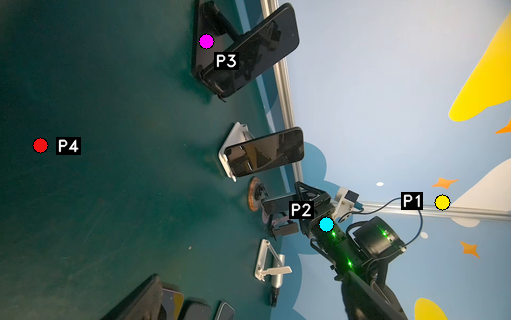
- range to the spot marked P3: 30.5 centimeters
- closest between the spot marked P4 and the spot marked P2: the spot marked P4
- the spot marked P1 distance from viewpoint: 76.2 centimeters
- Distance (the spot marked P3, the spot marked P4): 25.4 centimeters
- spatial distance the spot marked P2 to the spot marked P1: 75.6 centimeters
